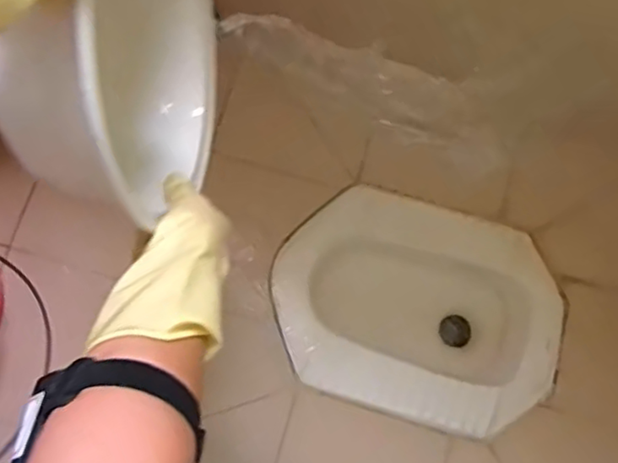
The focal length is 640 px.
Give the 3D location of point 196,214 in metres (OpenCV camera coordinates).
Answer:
(-0.089, -0.014, 0.503)

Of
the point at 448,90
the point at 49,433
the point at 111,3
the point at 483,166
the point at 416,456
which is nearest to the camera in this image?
the point at 49,433

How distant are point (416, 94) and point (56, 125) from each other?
462 mm

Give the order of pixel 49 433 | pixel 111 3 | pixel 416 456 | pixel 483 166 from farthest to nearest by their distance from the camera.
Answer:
pixel 483 166 > pixel 416 456 > pixel 111 3 > pixel 49 433

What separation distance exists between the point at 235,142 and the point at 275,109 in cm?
10.3

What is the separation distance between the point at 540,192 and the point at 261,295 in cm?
60.6

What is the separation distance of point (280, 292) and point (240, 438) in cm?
28.3

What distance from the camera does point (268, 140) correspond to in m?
1.284

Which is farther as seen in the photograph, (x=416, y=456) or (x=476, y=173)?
(x=476, y=173)

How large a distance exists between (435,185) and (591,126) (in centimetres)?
31.9

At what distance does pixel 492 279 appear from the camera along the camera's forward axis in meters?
1.299

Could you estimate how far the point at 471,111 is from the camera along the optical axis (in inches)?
32.36

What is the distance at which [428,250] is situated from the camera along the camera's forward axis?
129.1cm

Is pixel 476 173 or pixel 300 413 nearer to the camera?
pixel 300 413

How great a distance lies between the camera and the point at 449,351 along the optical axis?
56.40 inches

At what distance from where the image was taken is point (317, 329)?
49.16 inches

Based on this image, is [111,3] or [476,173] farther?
[476,173]

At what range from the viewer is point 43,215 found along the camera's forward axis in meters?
1.228

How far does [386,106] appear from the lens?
791 millimetres

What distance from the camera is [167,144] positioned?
615mm

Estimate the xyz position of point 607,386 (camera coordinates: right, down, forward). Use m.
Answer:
(0.588, 0.305, 1.285)

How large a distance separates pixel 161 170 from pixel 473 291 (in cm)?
89.6

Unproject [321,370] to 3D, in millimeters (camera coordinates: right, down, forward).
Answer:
(23, 264, 1226)
